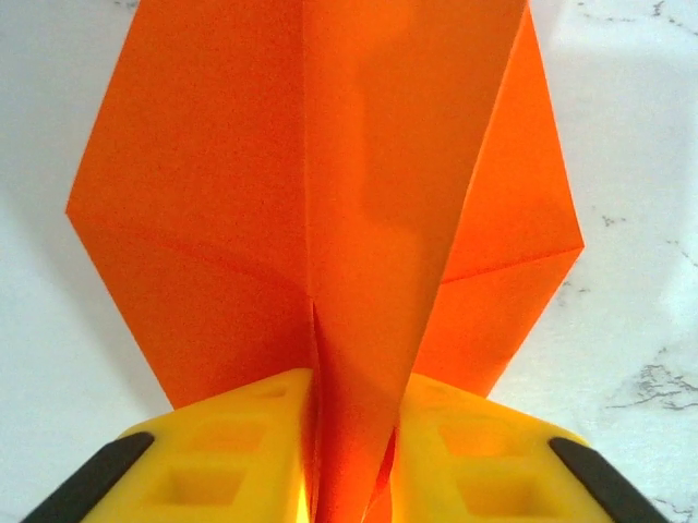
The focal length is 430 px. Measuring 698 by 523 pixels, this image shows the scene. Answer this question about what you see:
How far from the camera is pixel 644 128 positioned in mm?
107

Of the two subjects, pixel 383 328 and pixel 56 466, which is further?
pixel 56 466

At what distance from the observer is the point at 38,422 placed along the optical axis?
0.10 metres

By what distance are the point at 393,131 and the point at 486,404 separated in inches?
1.93

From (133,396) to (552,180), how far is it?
115mm

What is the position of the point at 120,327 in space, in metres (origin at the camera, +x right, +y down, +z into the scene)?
(-0.054, 0.016, 0.101)

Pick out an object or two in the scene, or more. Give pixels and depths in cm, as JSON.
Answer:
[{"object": "paper plane", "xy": [328, 218], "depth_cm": 8.5}]

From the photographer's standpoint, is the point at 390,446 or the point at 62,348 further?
the point at 62,348

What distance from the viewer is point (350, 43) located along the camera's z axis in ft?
0.25

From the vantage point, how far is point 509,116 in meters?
0.10

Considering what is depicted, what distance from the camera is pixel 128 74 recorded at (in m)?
0.08

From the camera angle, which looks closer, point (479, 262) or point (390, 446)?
point (390, 446)

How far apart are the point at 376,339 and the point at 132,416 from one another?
0.231ft

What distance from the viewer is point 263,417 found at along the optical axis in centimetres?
6.9

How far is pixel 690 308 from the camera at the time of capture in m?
0.12

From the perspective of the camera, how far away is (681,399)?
12.2cm

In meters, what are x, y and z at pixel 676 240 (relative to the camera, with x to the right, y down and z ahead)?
(0.088, -0.005, 0.113)

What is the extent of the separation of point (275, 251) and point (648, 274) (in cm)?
9.9
